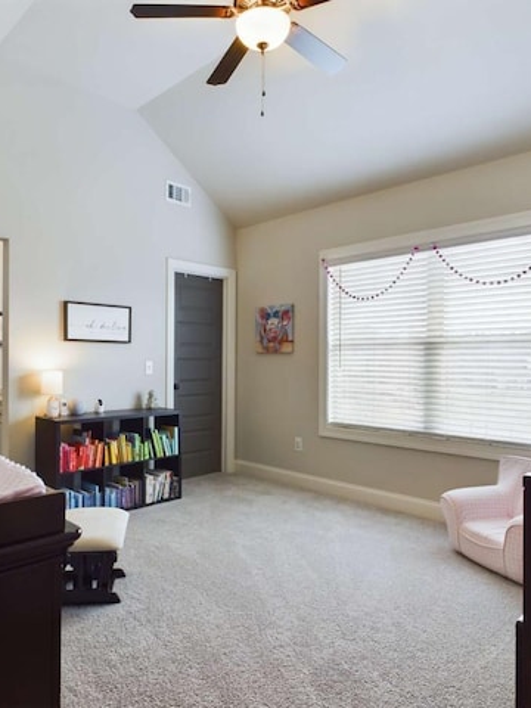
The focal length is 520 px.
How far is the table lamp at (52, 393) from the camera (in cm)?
391.4
